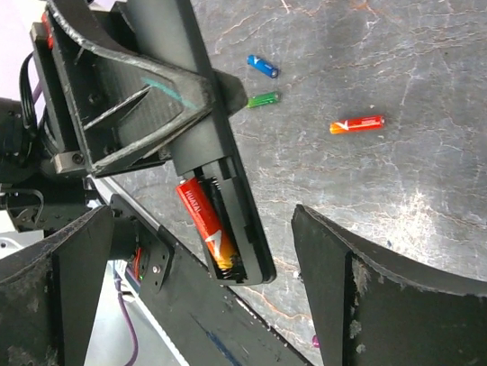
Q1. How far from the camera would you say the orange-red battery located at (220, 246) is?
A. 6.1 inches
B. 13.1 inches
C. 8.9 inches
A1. A. 6.1 inches

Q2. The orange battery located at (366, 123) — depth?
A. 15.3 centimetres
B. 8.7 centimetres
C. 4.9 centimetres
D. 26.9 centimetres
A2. D. 26.9 centimetres

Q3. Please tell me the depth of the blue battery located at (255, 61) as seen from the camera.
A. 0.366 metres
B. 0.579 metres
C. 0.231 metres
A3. A. 0.366 metres

